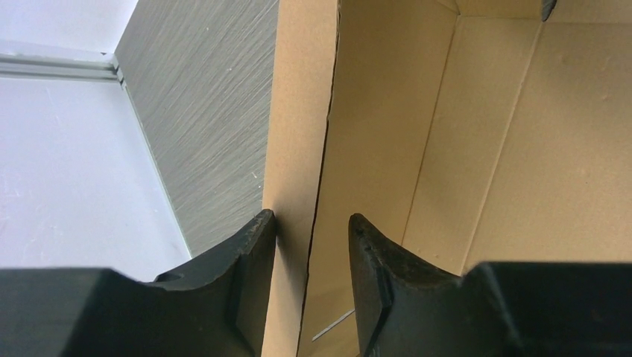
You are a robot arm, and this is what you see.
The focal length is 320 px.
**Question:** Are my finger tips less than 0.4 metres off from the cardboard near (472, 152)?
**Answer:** yes

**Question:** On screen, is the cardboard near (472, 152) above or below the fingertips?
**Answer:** above

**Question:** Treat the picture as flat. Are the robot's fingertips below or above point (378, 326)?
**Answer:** above

